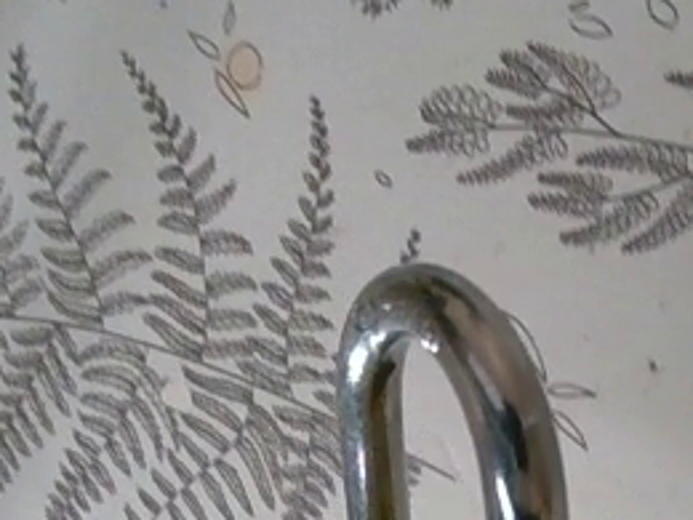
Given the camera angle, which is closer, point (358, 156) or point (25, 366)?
point (358, 156)

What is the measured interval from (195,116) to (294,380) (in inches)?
1.91

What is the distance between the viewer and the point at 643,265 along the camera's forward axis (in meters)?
0.14

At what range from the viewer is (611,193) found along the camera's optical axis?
0.14 meters

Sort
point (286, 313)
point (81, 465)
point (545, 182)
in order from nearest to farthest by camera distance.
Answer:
point (545, 182) < point (286, 313) < point (81, 465)

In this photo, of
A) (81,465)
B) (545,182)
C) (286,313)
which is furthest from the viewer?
(81,465)

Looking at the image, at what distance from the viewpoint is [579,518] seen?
14.3cm

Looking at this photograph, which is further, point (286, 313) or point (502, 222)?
point (286, 313)

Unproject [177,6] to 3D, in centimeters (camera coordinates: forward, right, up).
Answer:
(18.8, -2.8, 4.3)

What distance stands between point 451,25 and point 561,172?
0.03 m

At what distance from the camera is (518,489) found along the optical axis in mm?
72

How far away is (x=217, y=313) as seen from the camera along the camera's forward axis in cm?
18.4

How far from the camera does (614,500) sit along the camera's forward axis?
5.51 inches

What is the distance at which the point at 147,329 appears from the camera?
19.4 centimetres

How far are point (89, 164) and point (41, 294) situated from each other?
28mm

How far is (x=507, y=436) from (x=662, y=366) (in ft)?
0.23

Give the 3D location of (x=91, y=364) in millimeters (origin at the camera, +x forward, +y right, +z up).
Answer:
(203, -47, -20)

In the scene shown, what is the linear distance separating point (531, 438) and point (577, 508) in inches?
3.04

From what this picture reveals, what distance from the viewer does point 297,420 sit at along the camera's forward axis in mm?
174

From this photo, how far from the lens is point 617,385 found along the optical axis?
14.0cm

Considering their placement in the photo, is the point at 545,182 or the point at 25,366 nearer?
the point at 545,182

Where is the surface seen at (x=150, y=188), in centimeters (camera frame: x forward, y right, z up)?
(19.3, -3.4, 1.2)
